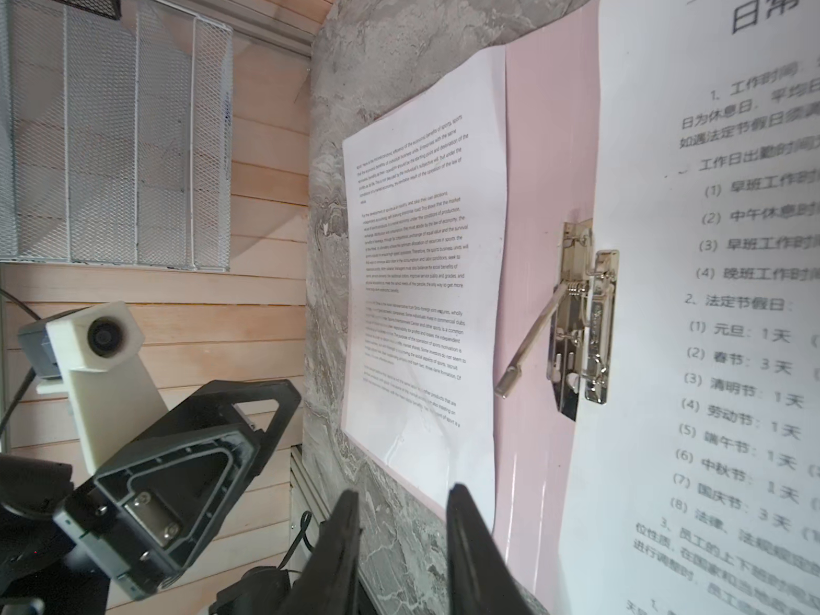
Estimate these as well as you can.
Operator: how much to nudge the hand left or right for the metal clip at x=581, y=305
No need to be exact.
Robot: Best guess: 0.10 m right.
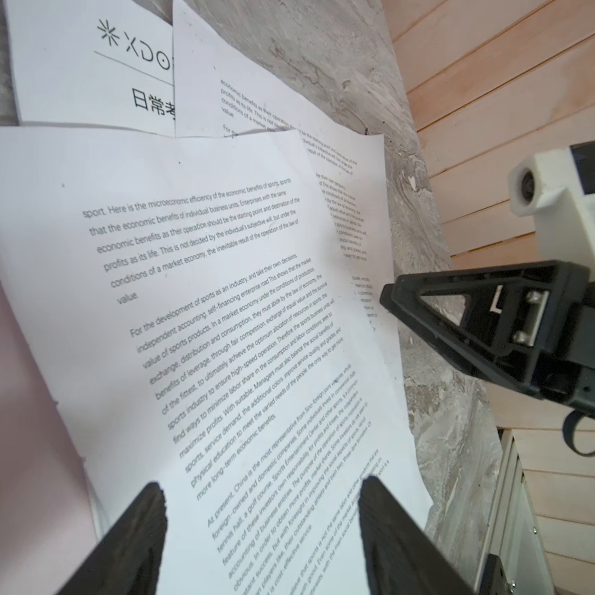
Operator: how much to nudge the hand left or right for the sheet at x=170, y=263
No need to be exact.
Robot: Best guess: 0.04 m left.
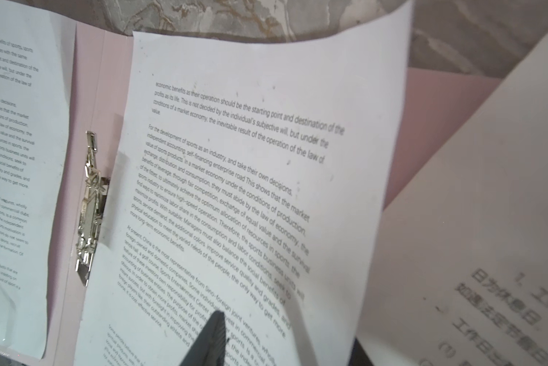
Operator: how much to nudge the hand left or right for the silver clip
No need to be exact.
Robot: Best guess: 0.13 m left.
